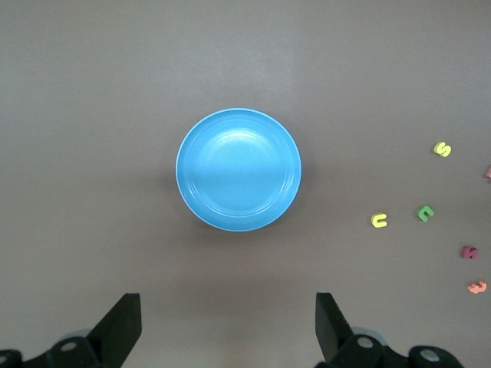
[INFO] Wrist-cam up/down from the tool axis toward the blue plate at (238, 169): Up.
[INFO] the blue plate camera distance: 19.0 inches.
